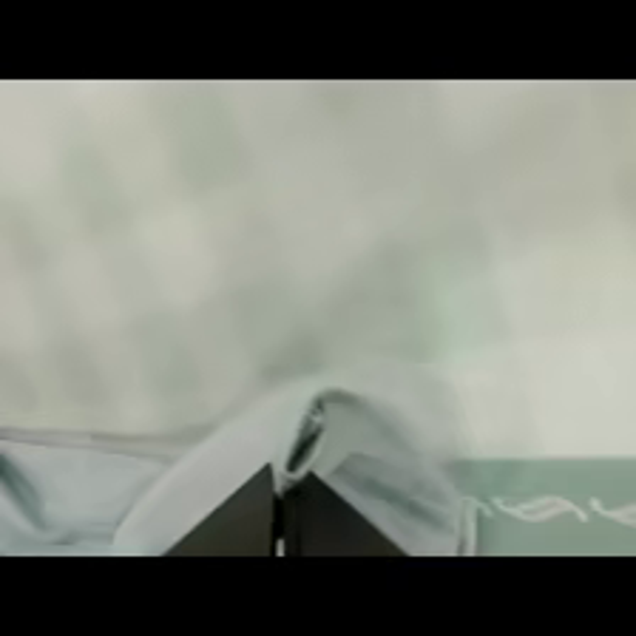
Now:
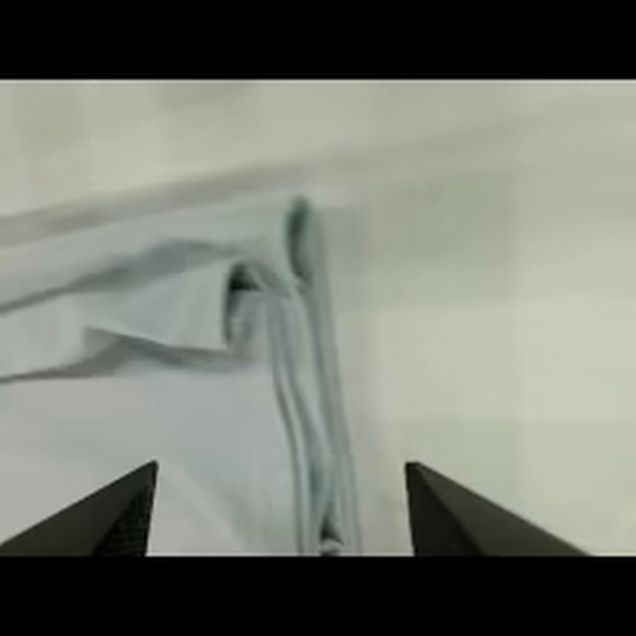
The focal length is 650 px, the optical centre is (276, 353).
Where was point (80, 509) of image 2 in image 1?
on the gripper
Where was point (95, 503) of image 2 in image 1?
on the gripper
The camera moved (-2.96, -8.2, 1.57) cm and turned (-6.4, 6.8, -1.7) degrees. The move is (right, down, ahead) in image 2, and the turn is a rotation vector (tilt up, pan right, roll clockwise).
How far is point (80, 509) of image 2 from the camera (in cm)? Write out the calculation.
Same point in image 1: it moves with the camera, so can't triangulate
Depth by eye ≈ 15.6 cm
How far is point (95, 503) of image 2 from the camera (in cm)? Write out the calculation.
Same point in image 1: it moves with the camera, so can't triangulate
Depth by eye ≈ 15.9 cm
